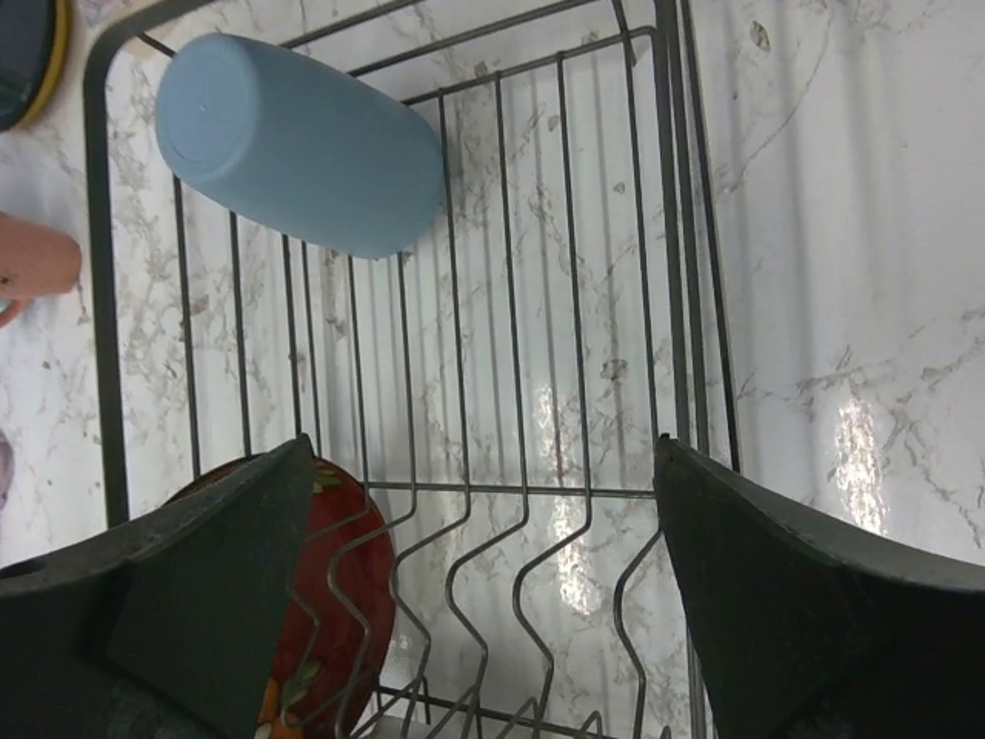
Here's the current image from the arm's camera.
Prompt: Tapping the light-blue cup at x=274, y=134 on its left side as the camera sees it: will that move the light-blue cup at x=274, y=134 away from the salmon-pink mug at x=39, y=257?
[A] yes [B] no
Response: A

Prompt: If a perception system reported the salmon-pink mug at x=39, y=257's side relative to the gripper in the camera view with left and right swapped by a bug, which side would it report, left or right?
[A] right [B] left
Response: A

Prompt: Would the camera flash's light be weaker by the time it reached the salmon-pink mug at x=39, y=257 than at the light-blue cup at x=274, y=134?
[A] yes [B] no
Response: A

